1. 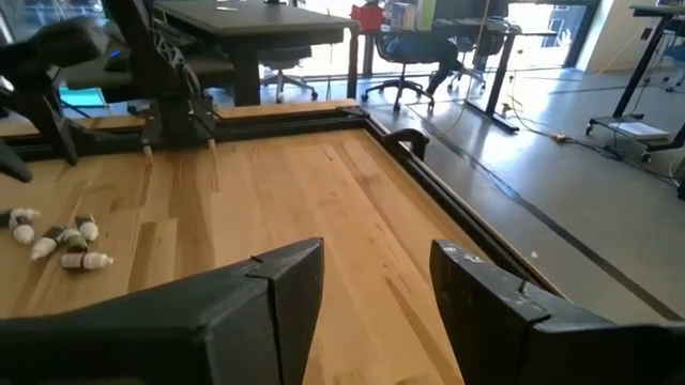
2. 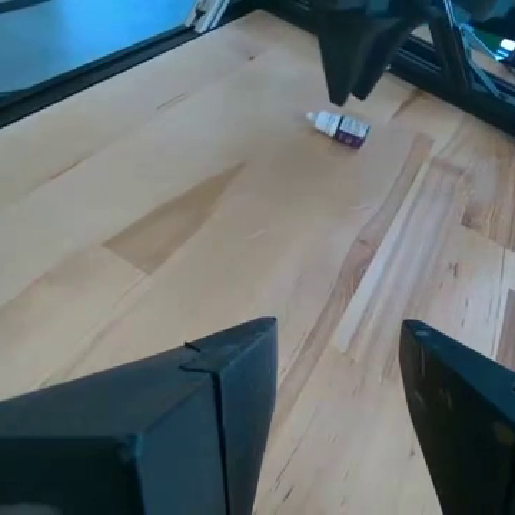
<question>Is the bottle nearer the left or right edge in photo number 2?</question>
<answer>Right.</answer>
